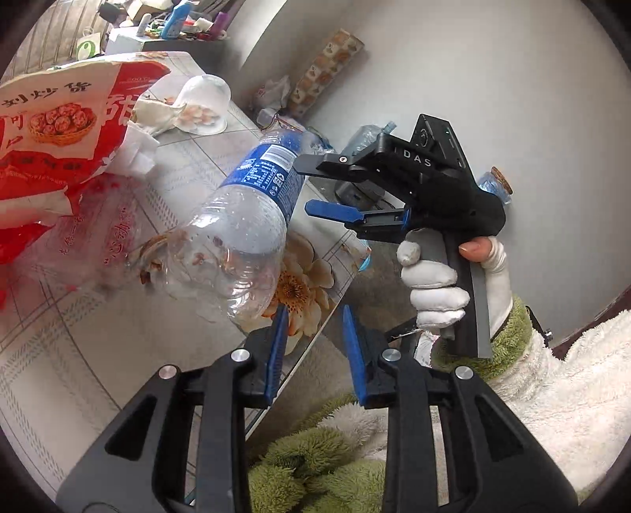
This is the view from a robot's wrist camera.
- Which lies at a shorter distance from the camera: point column 203, row 310 or point column 325, row 226?
- Point column 203, row 310
- please estimate depth for point column 150, row 366
- 4.4 inches
- Does point column 405, row 66 or point column 194, row 357 sit farther from the camera?
- Point column 405, row 66
- Estimate how far from the lens point column 306, row 394 is.
- 7.2 inches
- From the camera, how far is point column 490, row 311?
- 6.7 inches
- From point column 325, row 226, how far is point column 203, row 310?
- 7.0 inches
